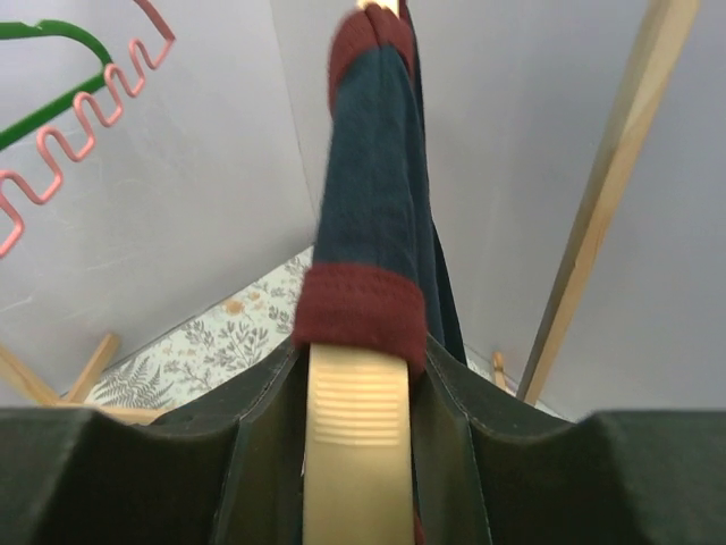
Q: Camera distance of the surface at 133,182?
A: roughly 607 mm
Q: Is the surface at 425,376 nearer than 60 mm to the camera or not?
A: nope
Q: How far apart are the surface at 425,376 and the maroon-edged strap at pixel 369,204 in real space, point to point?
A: roughly 40 mm
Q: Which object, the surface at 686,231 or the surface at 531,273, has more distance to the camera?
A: the surface at 531,273
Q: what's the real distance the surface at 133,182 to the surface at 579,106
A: roughly 550 mm
